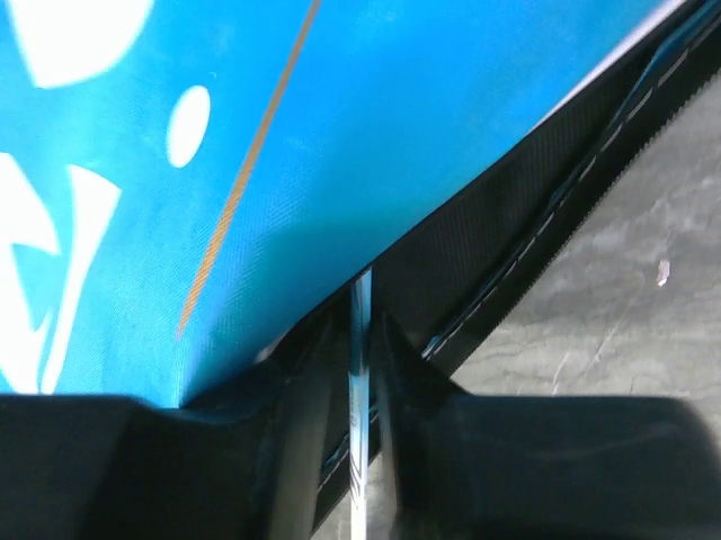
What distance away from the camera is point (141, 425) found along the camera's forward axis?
3.3 centimetres

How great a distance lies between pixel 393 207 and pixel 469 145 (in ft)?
0.08

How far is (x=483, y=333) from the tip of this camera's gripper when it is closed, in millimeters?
47

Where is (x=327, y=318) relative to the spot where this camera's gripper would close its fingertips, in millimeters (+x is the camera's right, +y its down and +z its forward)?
(-7, -3, -17)

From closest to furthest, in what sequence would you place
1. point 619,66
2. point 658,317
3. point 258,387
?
point 258,387, point 619,66, point 658,317

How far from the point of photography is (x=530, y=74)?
4.17 inches

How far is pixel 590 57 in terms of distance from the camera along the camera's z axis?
0.11 metres

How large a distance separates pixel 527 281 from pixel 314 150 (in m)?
0.08

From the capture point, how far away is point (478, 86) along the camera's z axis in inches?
4.14

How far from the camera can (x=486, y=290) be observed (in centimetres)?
14.9

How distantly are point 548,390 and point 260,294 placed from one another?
4.44 inches

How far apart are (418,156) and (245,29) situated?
2.12 inches

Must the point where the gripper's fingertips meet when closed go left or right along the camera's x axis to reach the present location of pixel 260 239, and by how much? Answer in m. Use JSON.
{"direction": "left", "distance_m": 0.022}

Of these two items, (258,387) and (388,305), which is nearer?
(258,387)

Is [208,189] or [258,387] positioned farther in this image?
[208,189]

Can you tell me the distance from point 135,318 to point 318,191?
0.07 meters

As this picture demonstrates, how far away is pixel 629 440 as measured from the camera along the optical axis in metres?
0.03

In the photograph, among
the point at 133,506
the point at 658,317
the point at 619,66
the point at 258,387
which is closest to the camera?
the point at 133,506

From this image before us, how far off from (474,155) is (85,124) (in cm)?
11.1

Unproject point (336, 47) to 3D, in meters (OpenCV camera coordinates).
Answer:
(-0.008, -0.052, 0.105)

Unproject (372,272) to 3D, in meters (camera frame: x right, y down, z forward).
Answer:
(0.001, 0.002, 0.154)

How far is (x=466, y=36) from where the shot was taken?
101 millimetres

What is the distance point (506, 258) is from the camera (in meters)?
0.14

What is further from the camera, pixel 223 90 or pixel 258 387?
pixel 223 90

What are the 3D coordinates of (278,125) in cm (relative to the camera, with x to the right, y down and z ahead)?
(-2.3, -3.6, 11.1)

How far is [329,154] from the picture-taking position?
10.8 cm

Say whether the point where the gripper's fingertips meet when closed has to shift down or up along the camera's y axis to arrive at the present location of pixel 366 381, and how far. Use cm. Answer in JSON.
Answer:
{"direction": "down", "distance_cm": 2.0}
